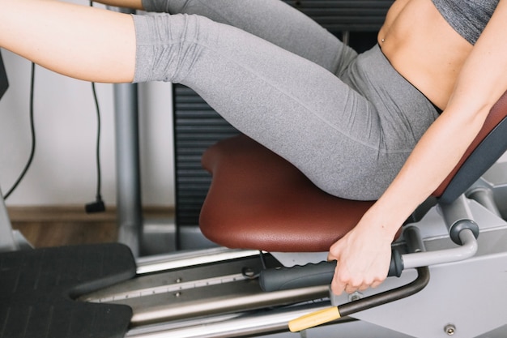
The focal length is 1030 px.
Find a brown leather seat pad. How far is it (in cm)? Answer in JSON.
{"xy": [270, 202], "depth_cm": 154.8}
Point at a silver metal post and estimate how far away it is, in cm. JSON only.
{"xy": [127, 162], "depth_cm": 204.1}
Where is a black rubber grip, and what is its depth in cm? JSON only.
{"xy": [313, 274], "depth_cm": 147.1}
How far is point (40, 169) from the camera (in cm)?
224.3
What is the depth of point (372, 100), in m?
1.574
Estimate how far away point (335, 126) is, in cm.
150.3
